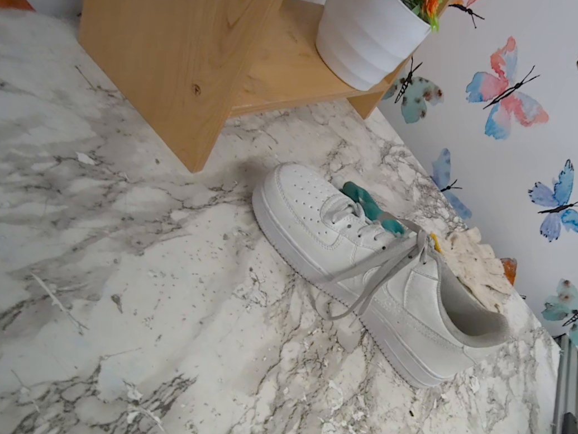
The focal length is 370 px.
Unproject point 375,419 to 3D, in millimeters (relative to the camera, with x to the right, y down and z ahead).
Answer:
(81, 181, 333)

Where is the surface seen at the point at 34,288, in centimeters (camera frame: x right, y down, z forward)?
(-15.3, 4.5, 28.6)

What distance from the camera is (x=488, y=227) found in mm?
704

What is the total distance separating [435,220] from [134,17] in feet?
1.53

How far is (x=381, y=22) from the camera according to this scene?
0.45 metres

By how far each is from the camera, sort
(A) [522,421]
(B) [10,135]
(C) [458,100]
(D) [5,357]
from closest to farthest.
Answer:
1. (D) [5,357]
2. (B) [10,135]
3. (A) [522,421]
4. (C) [458,100]

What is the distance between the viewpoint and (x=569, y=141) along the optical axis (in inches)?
22.73

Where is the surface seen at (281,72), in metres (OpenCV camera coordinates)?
(-0.001, -0.144, 0.446)

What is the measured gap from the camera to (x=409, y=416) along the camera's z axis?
35.2cm

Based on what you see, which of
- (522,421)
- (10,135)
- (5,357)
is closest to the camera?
(5,357)

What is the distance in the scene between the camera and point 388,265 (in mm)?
340

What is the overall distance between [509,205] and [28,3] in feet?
2.31

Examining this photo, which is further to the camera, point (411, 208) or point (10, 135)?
point (411, 208)

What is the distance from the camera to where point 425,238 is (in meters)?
0.34

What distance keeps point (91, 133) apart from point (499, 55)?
620mm

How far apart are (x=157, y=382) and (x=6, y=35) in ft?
0.97

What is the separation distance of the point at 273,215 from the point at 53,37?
234 millimetres

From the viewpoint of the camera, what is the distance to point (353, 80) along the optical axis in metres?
0.52

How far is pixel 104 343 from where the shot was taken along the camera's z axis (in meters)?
0.28

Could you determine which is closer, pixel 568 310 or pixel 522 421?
pixel 522 421

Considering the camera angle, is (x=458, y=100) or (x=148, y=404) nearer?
(x=148, y=404)

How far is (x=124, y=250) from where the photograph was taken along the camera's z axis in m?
0.33

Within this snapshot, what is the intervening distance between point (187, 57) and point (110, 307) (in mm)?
193
